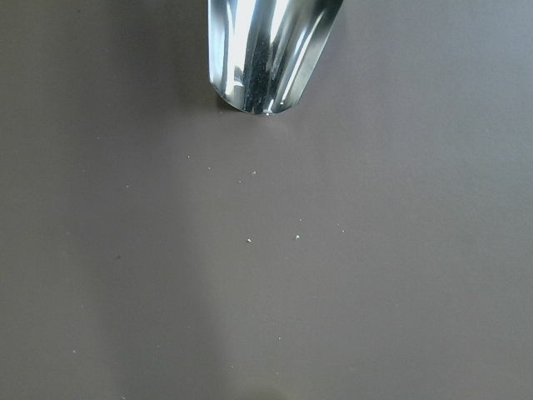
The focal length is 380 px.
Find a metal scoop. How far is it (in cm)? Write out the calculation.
Location: (267, 43)
Edges: (209, 57), (319, 57)
Size in the image = 319 − 209 = 110 px
Actual size ≈ 7.9 cm
Distance from the camera = focal length × actual size / size in the image = 380 × 7.9 / 110 = 27.3 cm
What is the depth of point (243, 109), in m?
0.30
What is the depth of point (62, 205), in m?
0.31
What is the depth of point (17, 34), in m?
0.29
